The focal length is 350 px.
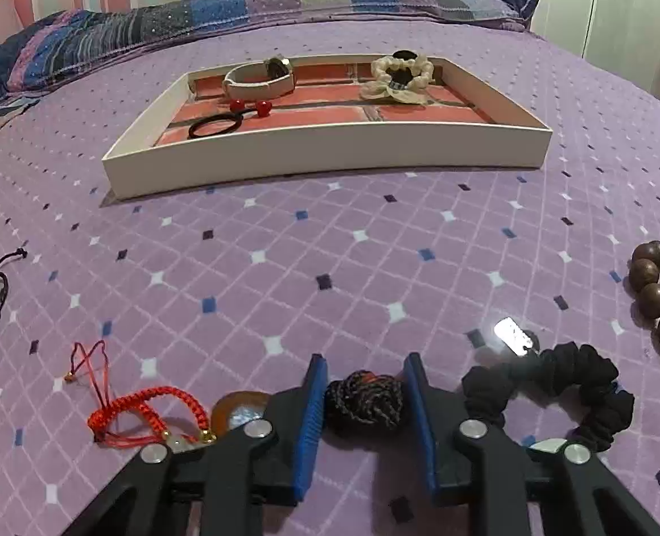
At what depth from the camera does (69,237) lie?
19.3 cm

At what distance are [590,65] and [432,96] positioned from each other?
2.914 feet

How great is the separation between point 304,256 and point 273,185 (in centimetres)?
7.1

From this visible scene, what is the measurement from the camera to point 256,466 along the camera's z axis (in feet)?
0.217

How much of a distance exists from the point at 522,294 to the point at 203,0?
1165 millimetres

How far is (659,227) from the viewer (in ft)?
0.606

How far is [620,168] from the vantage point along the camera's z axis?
0.249 meters

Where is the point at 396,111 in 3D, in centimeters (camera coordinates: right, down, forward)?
(6.2, -15.1, 30.9)

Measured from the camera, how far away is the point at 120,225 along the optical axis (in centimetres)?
19.8

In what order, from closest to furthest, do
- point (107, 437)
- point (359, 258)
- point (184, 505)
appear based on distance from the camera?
1. point (184, 505)
2. point (107, 437)
3. point (359, 258)

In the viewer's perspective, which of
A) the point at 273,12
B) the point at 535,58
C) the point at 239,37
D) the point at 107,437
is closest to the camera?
the point at 107,437

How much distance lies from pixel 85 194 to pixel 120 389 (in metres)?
0.195

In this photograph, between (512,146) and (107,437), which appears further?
(512,146)

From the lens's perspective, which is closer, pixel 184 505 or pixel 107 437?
pixel 184 505

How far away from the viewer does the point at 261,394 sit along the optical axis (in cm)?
11.1

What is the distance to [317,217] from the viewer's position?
0.632 ft

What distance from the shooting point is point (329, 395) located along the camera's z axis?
0.108m

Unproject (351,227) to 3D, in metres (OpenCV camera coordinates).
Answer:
(0.012, -0.022, 0.187)

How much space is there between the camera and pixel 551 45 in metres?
0.888

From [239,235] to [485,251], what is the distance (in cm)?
13.0

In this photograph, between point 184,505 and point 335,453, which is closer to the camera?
point 184,505

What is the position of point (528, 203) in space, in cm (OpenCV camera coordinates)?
(12.9, -4.3, 20.1)

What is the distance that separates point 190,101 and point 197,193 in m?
0.227
